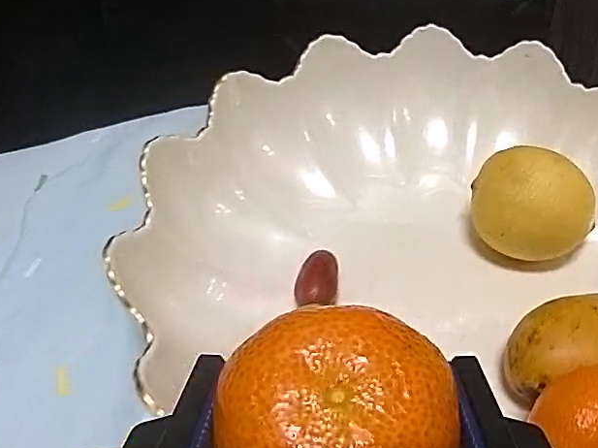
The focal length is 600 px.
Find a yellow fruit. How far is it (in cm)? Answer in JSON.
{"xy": [572, 332], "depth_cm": 22.0}
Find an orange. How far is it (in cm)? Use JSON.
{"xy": [334, 410], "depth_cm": 9.0}
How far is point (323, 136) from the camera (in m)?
0.322
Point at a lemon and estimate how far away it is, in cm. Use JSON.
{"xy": [534, 205], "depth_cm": 26.0}
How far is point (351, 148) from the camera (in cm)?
32.6
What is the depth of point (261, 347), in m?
0.100
